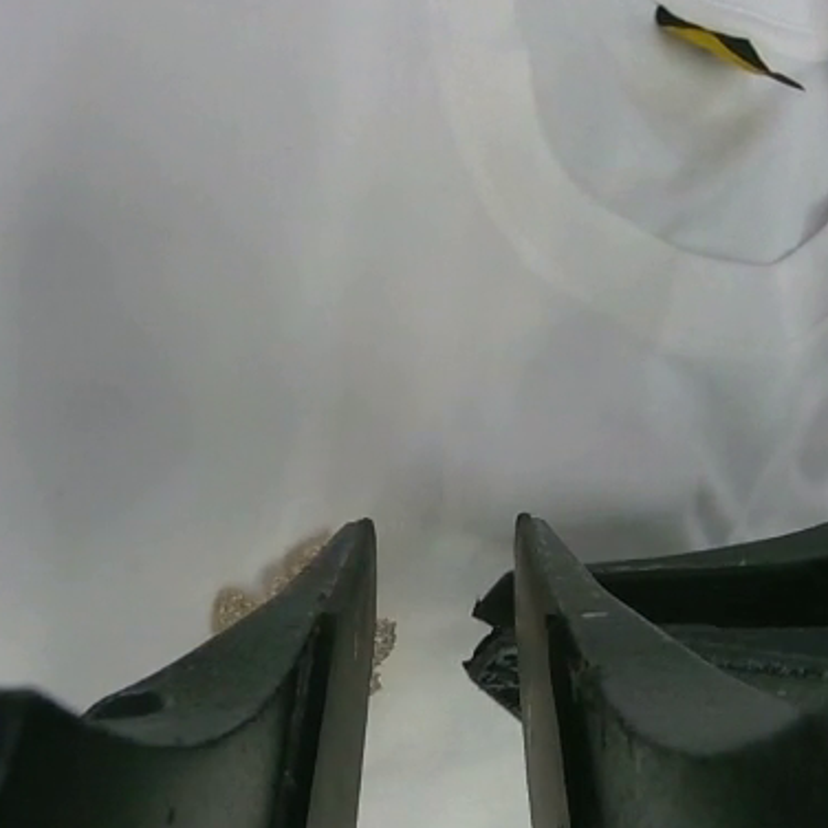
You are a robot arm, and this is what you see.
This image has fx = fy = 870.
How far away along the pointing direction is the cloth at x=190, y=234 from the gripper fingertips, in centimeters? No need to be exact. About 6 centimeters.
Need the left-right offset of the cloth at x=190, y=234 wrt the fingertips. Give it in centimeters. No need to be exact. 5 centimeters left.
